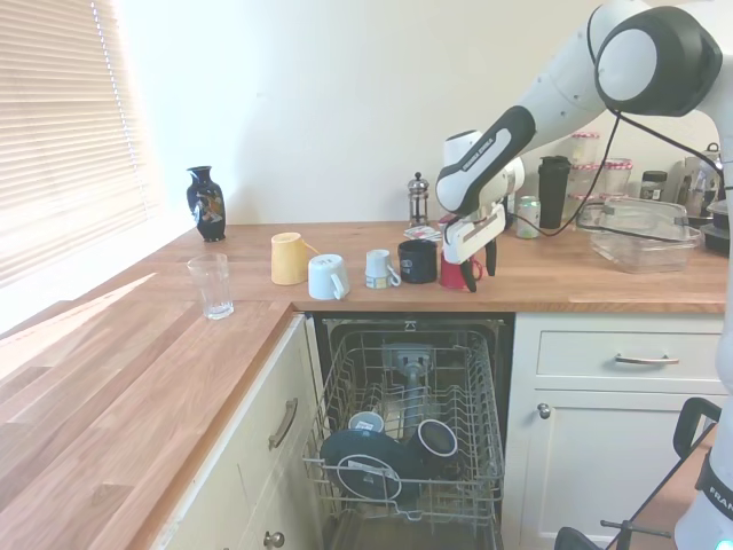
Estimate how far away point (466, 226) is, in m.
0.961
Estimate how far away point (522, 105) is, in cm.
67.2
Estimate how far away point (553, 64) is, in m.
0.634
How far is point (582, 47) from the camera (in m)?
0.585
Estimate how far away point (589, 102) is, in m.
0.621
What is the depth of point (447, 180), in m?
0.821
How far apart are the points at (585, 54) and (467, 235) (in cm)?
44.3
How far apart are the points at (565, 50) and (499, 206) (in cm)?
43.8
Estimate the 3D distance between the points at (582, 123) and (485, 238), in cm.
38.5
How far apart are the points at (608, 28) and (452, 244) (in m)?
0.475
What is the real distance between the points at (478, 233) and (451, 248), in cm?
8.5
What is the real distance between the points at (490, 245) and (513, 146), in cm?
38.7
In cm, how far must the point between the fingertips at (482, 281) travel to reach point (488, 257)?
5.8
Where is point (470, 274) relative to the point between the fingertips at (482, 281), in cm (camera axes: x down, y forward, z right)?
-1.6, -5.6, -4.2
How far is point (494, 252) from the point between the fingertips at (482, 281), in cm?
7.2
